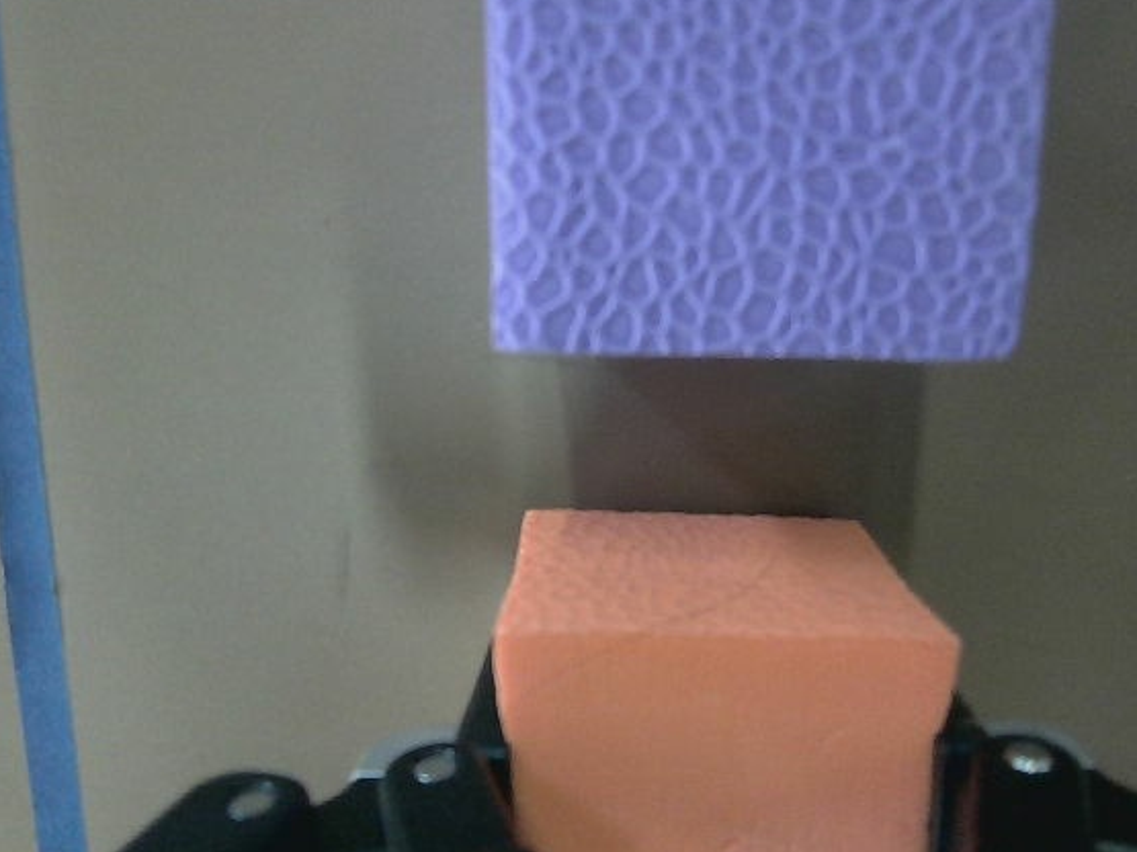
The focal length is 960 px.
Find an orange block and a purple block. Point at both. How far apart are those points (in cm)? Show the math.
Orange block: at (726, 685), depth ~ 12.0 cm
Purple block: at (767, 156), depth ~ 10.0 cm
Offset across the image ~ 6.0 cm
Depth offset = 12.0 - 10.0 = 2.0 cm
Total distance = sqrt(offset across the image**2 + depth offset**2) = sqrt(6.0**2 + 2.0**2) = 6.3 cm
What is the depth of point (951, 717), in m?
0.123
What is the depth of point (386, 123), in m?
0.161
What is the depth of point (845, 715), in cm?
12.1
